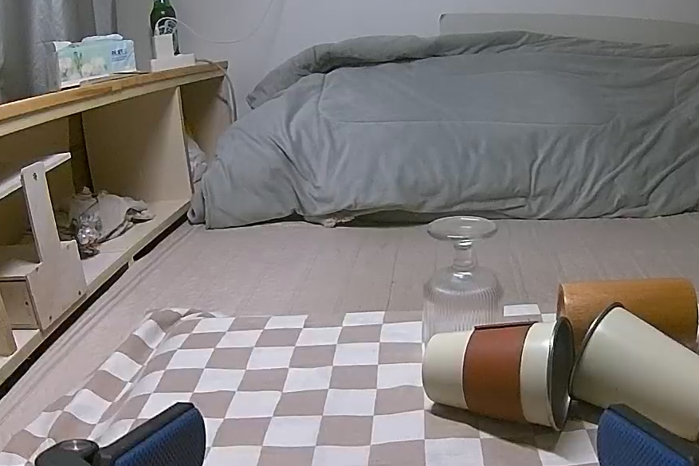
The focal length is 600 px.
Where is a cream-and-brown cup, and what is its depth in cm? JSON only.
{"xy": [511, 370], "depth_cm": 41.2}
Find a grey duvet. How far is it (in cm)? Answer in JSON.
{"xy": [511, 125], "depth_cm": 117.2}
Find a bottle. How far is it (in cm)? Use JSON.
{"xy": [161, 13], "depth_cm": 135.6}
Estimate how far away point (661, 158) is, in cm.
116.5
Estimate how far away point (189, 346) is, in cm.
57.4
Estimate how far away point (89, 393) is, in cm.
53.4
